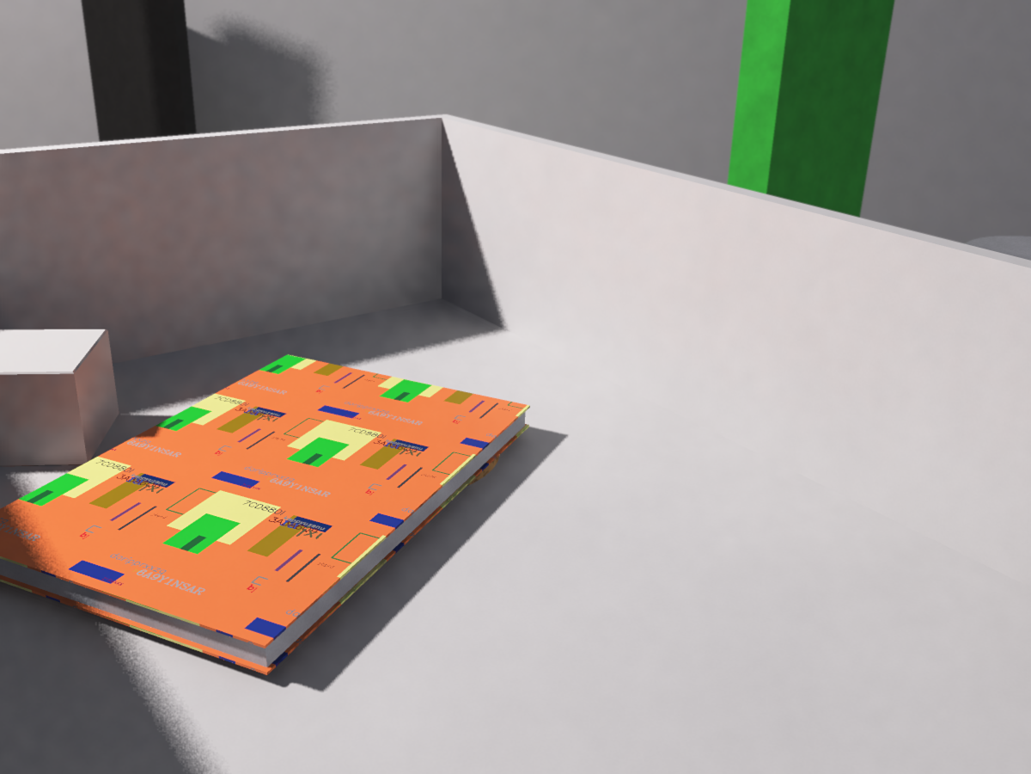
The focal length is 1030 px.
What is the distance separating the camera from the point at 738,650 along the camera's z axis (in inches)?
13.66

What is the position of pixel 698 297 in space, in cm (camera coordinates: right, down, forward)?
(8.8, -4.2, 49.3)

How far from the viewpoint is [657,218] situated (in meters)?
0.50

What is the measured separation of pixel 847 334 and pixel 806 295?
0.03 metres

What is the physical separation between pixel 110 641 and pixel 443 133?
0.39m

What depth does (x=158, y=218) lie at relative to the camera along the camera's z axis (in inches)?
21.74

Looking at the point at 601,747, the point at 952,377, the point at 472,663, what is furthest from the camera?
the point at 952,377

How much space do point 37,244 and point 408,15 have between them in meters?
3.13

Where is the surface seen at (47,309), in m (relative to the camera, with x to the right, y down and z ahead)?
(-0.242, -0.040, 0.533)

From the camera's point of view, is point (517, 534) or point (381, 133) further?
point (381, 133)

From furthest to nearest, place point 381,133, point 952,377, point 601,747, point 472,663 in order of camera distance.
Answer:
point 381,133 → point 952,377 → point 472,663 → point 601,747

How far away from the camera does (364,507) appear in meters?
0.40

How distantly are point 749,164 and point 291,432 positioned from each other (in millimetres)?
1699

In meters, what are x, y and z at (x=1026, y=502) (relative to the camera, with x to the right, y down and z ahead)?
(0.189, 0.043, 0.381)

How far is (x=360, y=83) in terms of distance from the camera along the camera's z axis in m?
3.48

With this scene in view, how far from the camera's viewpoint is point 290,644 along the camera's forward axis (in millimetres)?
335

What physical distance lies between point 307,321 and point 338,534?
272mm

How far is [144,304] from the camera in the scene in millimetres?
563

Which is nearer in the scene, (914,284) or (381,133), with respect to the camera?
(914,284)

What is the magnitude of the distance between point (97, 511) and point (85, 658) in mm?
72

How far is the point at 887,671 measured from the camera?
13.35 inches

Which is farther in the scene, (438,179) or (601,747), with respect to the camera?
(438,179)

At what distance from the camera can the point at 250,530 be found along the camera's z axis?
380mm
